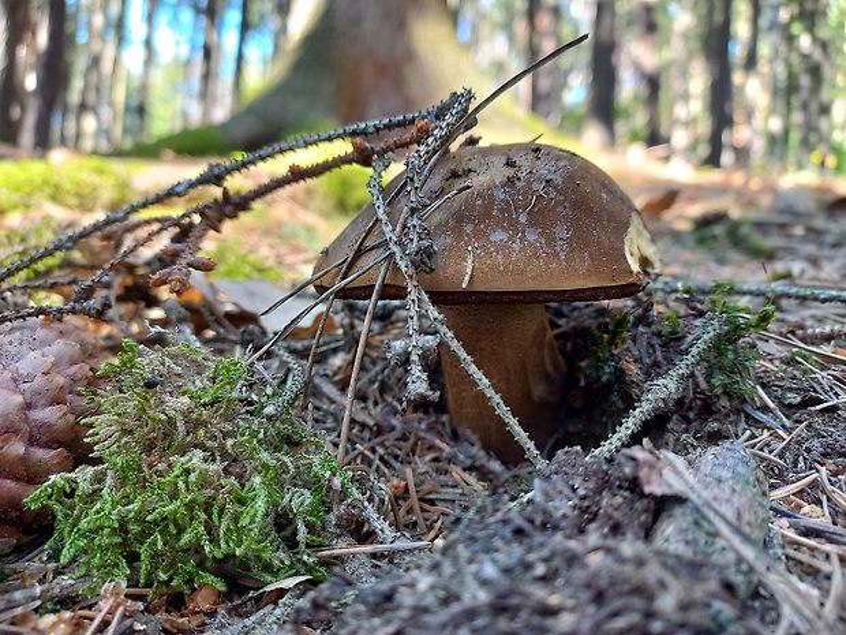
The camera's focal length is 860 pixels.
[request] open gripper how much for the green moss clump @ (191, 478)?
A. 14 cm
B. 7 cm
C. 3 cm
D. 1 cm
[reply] B. 7 cm
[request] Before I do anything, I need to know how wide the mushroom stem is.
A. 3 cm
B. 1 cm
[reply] A. 3 cm
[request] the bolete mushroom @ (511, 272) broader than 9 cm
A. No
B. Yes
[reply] A. No
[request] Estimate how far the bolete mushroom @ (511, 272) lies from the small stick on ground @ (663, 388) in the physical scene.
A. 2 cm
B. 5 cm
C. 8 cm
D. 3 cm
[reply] B. 5 cm
